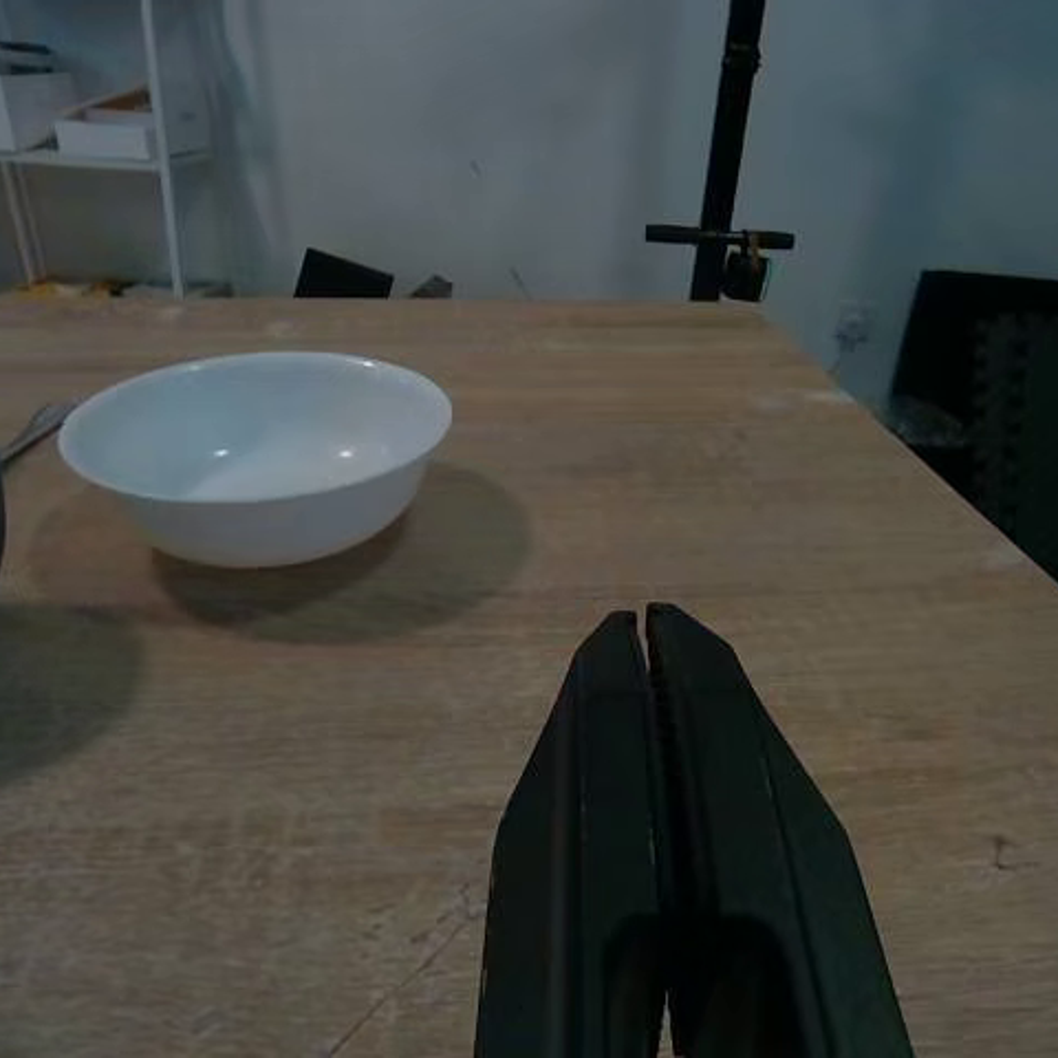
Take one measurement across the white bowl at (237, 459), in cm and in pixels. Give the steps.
Actual size ≈ 12.5 cm
Opposite edges: (65, 459), (426, 459)
Apparent size = 426 − 65 = 361 px
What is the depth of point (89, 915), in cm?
21.3
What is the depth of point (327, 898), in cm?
21.9
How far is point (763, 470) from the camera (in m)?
0.439
